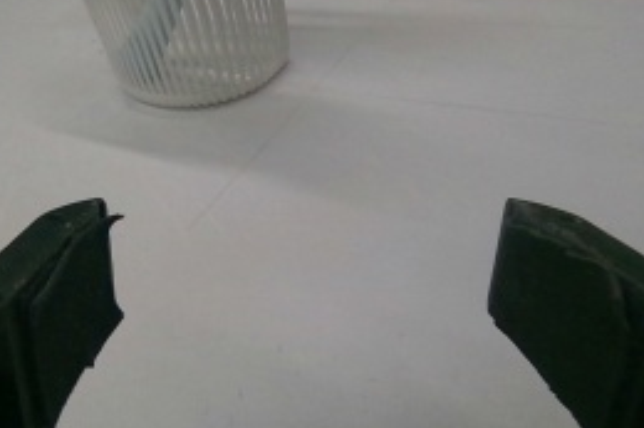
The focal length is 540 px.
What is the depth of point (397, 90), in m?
0.318
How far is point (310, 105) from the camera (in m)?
0.324
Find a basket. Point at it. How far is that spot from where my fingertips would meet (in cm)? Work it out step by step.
Where the fingertips would meet: pixel (301, 248), depth ≈ 11.2 cm
Basket: pixel (184, 11), depth ≈ 29.7 cm
Forward = object depth - fingertip depth = 29.7 - 11.2 = 18.5 cm
Right of the fingertips ≈ -5.0 cm
Down from the fingertips ≈ -12.1 cm
Total distance = √(forward² + right² + down²) = √(18.5² + (-5.0)² + (-12.1)²) = 22.7 cm
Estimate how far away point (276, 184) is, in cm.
27.5
